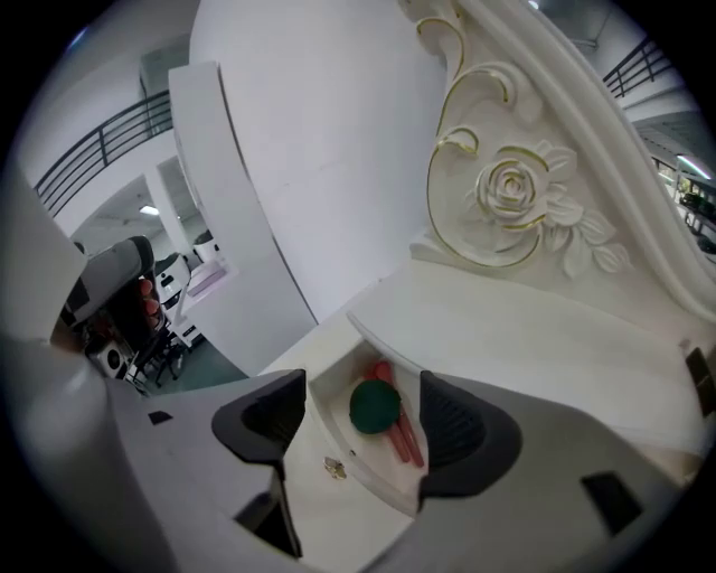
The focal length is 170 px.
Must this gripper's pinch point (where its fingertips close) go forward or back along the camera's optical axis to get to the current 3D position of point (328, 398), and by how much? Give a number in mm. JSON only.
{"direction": "forward", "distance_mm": 65}

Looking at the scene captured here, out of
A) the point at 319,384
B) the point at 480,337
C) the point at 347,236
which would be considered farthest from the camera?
the point at 347,236

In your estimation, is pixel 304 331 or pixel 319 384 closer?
pixel 319 384

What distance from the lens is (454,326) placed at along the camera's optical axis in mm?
136

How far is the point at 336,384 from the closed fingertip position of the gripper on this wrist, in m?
0.09

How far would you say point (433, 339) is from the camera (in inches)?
5.15

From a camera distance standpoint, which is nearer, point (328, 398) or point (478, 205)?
point (478, 205)

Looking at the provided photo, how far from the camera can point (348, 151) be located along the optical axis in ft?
0.86

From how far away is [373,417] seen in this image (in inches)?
5.70

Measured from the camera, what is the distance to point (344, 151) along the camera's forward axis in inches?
10.59

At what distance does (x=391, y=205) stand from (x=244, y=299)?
3.055ft

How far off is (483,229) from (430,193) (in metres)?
0.07

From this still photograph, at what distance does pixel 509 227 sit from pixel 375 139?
23.3cm

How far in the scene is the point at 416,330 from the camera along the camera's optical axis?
0.469 ft

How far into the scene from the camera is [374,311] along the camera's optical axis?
0.18m

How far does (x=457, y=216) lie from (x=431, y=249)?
5.5 cm

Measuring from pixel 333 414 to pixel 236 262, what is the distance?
2.985 ft

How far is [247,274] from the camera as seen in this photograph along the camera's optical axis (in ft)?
2.71

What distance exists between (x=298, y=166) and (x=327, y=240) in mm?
226

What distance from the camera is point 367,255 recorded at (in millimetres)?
401

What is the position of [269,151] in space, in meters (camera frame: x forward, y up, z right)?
(0.437, 0.455, -0.307)

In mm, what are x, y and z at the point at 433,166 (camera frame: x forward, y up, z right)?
(142, 123, 74)

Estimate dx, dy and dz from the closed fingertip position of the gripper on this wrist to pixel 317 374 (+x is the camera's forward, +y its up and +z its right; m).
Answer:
(0.048, -0.034, -0.036)

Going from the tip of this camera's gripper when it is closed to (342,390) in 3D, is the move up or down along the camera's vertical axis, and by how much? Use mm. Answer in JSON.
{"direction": "down", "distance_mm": 71}

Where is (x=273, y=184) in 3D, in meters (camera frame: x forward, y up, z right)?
(0.545, 0.393, -0.331)

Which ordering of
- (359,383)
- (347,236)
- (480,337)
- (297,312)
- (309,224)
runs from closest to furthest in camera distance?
(480,337)
(359,383)
(347,236)
(309,224)
(297,312)
